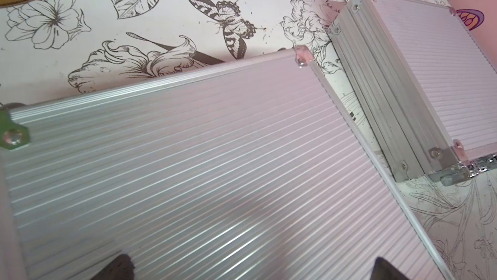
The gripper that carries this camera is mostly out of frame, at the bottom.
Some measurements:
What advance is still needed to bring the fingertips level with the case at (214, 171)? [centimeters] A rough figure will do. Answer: Something like 5 cm.
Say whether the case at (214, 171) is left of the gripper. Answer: yes
